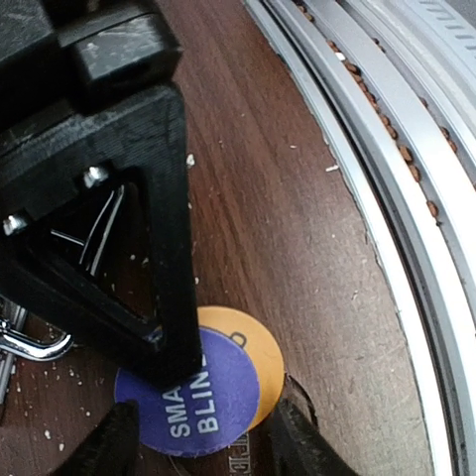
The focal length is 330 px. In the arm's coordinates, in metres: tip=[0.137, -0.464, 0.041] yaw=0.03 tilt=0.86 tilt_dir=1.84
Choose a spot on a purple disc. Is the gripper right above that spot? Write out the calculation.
Purple disc: pixel (193, 420)
Where the gripper would land: (204, 418)
Gap right in the picture ≈ -0.003 m
Gap up in the picture ≈ -0.001 m
Picture right, in the arm's axes = (cos(yaw), sin(yaw)) = (cos(0.03), sin(0.03)) = (1.000, 0.030)
Picture up, in the arm's axes = (-sin(yaw), cos(yaw)) = (-0.030, 1.000)
Move = gap right × picture right + gap up × picture up = -0.003 × (1.000, 0.030) + (-0.001) × (-0.030, 1.000) = (-0.003, -0.001) m
Target = tip + move = (0.137, -0.464) + (-0.003, -0.001) = (0.134, -0.465) m
Distance to move = √((-0.003)² + (-0.001)²) = 0.003 m
Lined up (within 0.02 m)? 0.003 < 0.02, so yes
